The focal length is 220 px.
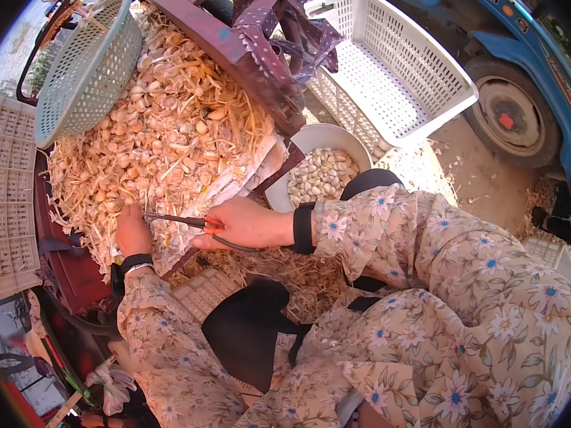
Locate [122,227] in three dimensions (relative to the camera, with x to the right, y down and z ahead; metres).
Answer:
(-0.310, 0.024, 0.332)

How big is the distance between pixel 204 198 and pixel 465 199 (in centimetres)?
89.6

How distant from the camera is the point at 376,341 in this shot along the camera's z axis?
0.184 metres

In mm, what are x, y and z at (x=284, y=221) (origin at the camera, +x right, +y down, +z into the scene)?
(-1, 9, 269)

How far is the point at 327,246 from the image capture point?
255 mm

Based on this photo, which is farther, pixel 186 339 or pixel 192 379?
pixel 186 339

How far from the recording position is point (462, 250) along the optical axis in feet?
0.477

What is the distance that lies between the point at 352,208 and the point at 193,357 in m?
0.303

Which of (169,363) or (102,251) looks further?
(102,251)

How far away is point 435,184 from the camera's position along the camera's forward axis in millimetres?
670

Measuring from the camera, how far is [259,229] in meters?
0.268

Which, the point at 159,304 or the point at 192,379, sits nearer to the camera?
the point at 192,379

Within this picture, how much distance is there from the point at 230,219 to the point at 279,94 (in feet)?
0.532

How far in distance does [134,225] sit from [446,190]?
0.957 m

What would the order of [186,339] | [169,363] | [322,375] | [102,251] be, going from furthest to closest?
1. [102,251]
2. [186,339]
3. [169,363]
4. [322,375]

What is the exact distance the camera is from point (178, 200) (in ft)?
1.241

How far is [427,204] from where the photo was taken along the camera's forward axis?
0.219m

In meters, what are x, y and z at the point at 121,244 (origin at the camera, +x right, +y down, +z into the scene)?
(-0.305, 0.054, 0.323)

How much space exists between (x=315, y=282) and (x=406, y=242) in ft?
1.804

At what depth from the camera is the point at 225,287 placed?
0.709 m

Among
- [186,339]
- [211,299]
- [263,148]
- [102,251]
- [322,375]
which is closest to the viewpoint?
[322,375]

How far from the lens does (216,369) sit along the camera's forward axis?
0.240 metres

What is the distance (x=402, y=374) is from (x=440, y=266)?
0.104 meters
